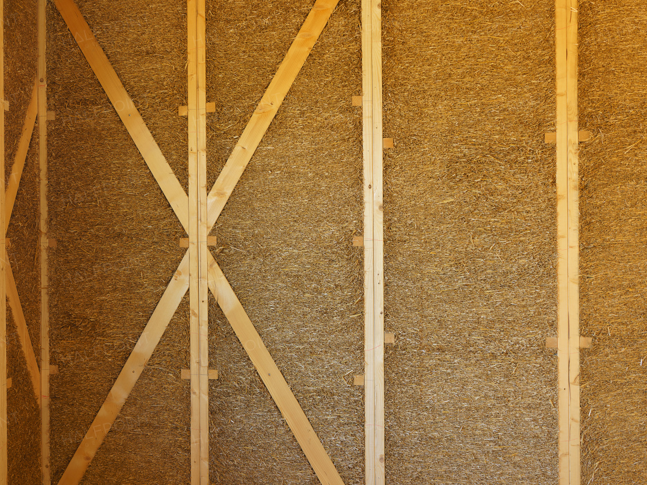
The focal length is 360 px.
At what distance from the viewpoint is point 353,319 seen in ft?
6.66

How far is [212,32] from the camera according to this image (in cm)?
212

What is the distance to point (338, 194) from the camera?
2052 millimetres

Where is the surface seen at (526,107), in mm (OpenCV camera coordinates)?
(1085, -725, 1937)

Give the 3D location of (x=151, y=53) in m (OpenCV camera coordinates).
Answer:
(-1.04, -1.14, 2.16)

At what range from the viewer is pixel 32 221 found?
2.21 m

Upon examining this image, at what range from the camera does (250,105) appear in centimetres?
210

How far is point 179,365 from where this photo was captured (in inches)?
84.7

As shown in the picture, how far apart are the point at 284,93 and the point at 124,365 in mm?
1901

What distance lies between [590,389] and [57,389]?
122 inches

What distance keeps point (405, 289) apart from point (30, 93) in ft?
8.42

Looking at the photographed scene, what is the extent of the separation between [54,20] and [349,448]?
3.15m

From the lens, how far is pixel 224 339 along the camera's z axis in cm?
212

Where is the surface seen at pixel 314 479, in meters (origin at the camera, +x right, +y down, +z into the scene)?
(-0.05, 1.34, 2.03)

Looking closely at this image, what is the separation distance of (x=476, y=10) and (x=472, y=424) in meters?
2.24

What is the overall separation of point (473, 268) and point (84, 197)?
2.36 m

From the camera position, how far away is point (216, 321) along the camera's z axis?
2123 millimetres

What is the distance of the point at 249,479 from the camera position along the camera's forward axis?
2.08m
